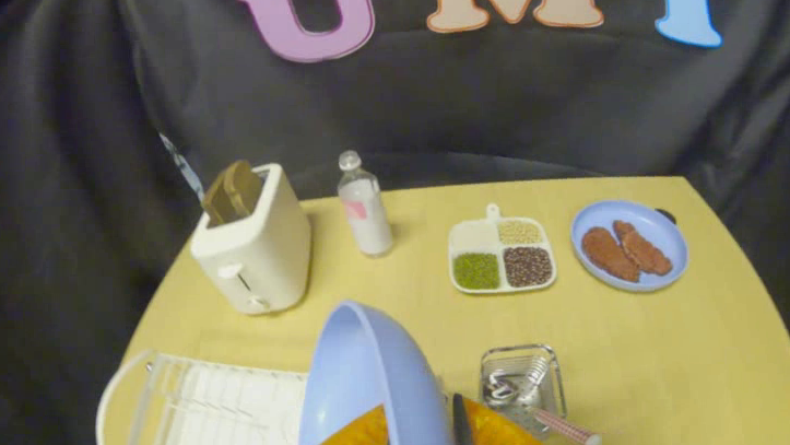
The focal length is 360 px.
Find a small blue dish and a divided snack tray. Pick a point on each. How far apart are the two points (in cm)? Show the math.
Small blue dish: pixel (652, 221), depth ≈ 55.9 cm
Divided snack tray: pixel (493, 235), depth ≈ 59.6 cm
Difference in the image plane ≈ 29.5 cm
Depth difference = 59.6 − 55.9 = 3.7 cm
Straight-line distance = √(difference in the image plane² + depth difference²) = √(29.5² + 3.7²) = 29.7 cm
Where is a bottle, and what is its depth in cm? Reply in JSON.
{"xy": [362, 197], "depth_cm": 51.9}
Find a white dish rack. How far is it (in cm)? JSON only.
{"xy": [215, 421], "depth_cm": 39.7}
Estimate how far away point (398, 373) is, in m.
0.117
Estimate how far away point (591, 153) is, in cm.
76.7
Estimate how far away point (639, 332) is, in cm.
43.3
